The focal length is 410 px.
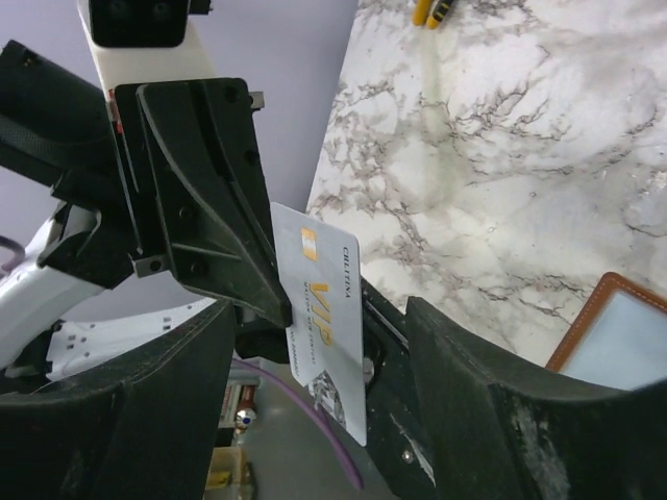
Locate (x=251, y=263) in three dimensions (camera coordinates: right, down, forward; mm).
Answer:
(-36, 5, 174)

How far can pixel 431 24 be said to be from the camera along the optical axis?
1.370ft

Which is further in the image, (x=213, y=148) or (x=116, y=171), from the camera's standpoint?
(x=116, y=171)

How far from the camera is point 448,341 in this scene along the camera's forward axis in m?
0.096

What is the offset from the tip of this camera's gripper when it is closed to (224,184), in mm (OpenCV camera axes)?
(-45, -51, 39)

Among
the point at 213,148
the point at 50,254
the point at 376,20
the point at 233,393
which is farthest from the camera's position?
the point at 233,393

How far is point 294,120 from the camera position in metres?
0.698

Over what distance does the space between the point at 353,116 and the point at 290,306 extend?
1.545ft

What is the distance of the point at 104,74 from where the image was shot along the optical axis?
0.185 metres

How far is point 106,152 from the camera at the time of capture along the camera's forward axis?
0.834ft

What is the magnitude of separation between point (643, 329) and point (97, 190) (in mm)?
335

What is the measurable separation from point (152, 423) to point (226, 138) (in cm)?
14.6

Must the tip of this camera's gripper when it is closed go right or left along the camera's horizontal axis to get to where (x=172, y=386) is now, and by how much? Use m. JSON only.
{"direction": "left", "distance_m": 0.030}

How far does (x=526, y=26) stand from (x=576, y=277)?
0.205 meters

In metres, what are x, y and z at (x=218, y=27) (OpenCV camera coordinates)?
(-0.178, -0.339, 0.612)

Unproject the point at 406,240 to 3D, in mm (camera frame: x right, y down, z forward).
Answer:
(74, -13, 430)

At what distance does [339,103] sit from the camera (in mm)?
637

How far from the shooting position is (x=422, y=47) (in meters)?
0.449

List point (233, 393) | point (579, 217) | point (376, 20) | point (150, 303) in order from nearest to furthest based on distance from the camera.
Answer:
point (579, 217)
point (376, 20)
point (150, 303)
point (233, 393)

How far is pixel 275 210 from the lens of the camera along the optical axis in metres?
0.155

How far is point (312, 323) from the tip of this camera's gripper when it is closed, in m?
0.012

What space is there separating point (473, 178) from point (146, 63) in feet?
0.870

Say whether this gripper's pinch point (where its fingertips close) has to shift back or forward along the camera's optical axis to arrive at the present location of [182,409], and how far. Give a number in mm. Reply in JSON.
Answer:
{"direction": "back", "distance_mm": 55}

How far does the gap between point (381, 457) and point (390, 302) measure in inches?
6.25

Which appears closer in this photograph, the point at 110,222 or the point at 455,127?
the point at 110,222

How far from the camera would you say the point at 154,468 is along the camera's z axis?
0.262ft
